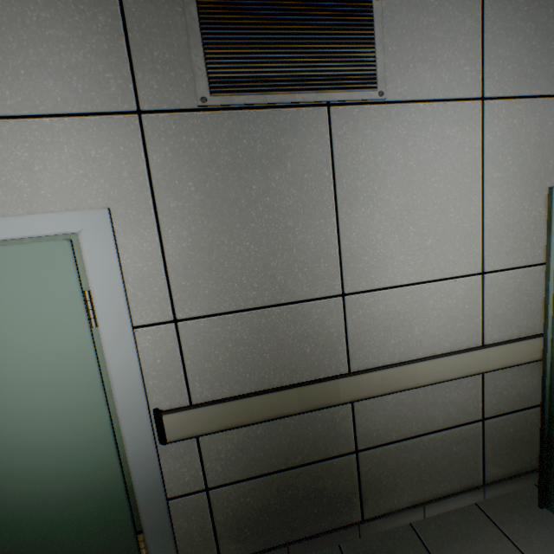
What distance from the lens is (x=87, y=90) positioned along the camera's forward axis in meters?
1.23

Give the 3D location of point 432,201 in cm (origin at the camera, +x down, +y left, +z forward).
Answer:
(-44, -89, 159)

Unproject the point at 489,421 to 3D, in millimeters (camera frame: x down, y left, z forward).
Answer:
(985, -1443, 1881)

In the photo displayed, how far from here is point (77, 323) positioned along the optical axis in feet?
4.37

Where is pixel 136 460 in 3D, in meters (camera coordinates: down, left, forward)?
(0.96, 0.74, 1.46)

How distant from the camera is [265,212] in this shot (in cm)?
143

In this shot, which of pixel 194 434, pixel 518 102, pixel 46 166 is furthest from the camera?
pixel 518 102

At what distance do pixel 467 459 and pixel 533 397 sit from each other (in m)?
0.63

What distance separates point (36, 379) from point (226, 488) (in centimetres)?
116

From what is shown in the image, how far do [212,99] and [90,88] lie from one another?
53cm

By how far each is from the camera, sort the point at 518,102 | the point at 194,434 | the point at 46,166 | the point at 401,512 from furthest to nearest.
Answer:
the point at 401,512, the point at 518,102, the point at 194,434, the point at 46,166

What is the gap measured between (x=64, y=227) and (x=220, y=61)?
1.05 meters

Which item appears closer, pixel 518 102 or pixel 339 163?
pixel 339 163

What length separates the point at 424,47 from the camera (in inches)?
57.9

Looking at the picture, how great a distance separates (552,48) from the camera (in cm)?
160

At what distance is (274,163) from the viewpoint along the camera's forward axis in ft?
4.63

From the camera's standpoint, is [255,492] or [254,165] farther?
[255,492]

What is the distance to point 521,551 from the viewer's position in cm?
162

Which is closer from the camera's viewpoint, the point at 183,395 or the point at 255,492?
the point at 183,395

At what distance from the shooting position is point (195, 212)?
1374 mm

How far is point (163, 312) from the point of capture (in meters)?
1.41

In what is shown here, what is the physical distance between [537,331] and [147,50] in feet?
9.11

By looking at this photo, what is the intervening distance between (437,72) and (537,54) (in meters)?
0.66
